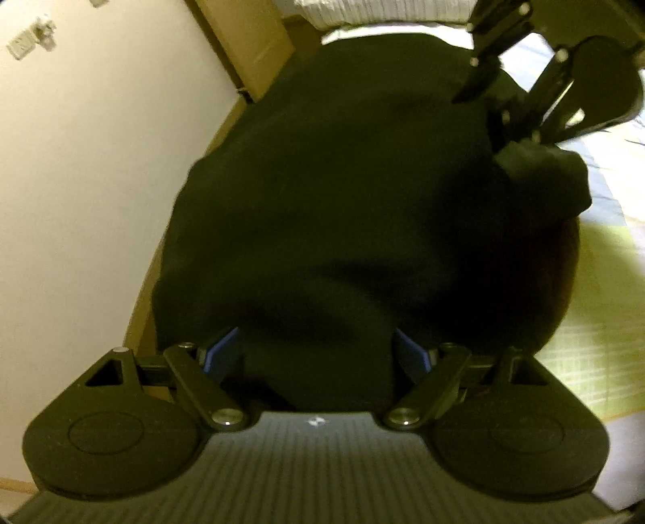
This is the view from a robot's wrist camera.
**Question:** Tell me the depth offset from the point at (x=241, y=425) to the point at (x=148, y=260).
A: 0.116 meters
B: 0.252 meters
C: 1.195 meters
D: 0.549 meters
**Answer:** C

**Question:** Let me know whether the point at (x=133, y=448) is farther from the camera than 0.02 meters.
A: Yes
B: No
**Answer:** A

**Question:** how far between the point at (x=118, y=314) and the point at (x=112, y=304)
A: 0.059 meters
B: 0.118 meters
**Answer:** A

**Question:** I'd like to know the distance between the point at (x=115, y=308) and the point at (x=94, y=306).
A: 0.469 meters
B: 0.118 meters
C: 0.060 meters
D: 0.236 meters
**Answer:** B

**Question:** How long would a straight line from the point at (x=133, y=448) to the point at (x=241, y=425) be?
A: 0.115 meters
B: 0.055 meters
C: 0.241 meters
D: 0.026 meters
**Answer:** D

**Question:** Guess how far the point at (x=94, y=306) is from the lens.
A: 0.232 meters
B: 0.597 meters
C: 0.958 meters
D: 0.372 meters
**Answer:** C

